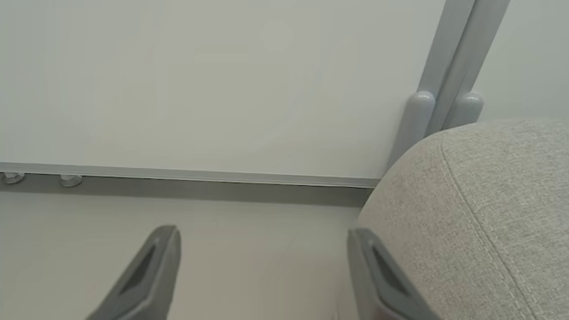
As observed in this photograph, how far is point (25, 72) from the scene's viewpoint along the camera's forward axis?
1.688 ft

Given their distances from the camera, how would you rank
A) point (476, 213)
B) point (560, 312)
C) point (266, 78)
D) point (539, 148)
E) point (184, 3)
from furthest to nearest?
point (266, 78)
point (184, 3)
point (539, 148)
point (476, 213)
point (560, 312)

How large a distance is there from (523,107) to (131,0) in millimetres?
520

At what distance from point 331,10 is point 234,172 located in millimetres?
263

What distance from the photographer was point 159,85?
0.542m

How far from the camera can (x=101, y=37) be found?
500mm

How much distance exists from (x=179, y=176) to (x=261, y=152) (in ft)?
0.437

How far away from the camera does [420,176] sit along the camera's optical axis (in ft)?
1.016

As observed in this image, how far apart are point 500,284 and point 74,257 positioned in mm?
530

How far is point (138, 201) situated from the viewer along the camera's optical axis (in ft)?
2.136

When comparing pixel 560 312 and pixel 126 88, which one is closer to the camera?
pixel 560 312

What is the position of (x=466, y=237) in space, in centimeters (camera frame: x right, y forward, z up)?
(10.7, 24.9, -4.6)

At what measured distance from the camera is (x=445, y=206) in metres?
0.274

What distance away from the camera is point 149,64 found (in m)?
0.524

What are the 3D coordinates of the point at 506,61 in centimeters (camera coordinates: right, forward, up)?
(27.6, 55.4, 12.2)

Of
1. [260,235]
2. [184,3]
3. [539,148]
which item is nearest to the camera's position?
[539,148]

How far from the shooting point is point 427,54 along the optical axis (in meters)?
0.542

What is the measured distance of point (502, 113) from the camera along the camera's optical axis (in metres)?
0.595

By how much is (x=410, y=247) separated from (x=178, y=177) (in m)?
0.432

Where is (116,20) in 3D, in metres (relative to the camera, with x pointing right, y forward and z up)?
(-0.197, 0.491, 0.164)

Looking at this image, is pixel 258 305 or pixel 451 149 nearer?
pixel 451 149

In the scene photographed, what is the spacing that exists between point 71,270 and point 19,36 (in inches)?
12.02

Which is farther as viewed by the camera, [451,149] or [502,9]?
[502,9]
